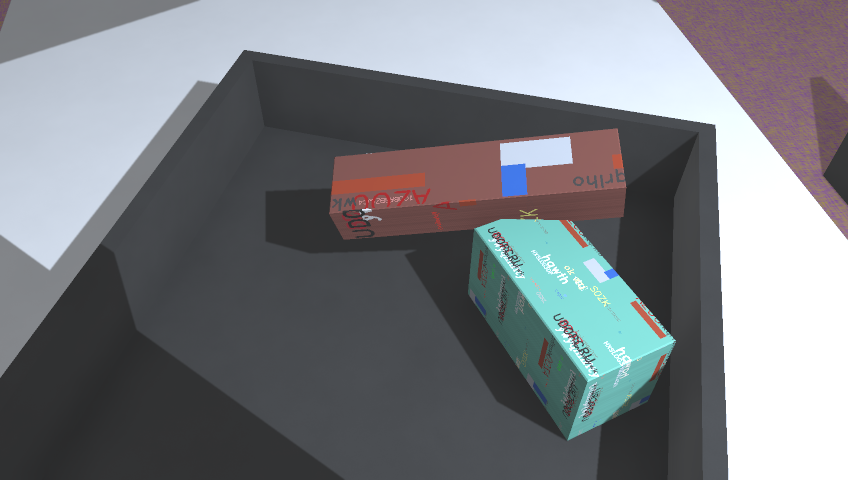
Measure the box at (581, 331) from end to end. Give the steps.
Actual size: about 15.1 cm
Endpoints: (505, 219), (633, 408)
Apparent size = sqrt((633 - 505)^2 + (408 - 219)^2) = 228 px
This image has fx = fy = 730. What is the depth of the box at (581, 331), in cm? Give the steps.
Distance from the camera = focal length * actual size / apparent size = 730 * 15.1 / 228 = 48.3 cm
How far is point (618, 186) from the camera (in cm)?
46.4
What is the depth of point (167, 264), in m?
0.547
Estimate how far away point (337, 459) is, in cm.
45.7
